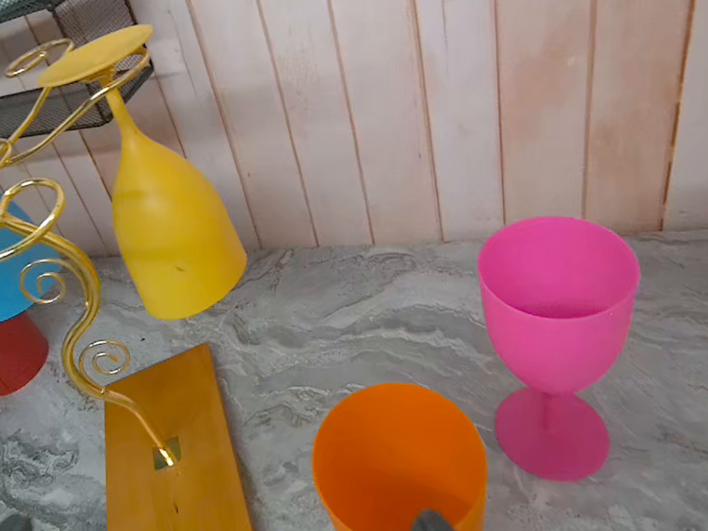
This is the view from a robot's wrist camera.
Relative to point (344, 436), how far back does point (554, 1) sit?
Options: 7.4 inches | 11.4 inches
7.4 inches
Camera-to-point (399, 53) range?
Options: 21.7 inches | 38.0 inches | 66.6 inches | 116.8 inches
21.7 inches
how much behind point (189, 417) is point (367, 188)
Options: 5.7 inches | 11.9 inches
5.7 inches
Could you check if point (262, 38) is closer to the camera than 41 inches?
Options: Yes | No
Yes
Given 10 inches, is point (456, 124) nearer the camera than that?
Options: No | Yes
No
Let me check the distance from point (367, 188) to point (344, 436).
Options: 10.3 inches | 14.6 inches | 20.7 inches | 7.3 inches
14.6 inches
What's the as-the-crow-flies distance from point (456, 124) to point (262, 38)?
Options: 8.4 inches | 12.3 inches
8.4 inches
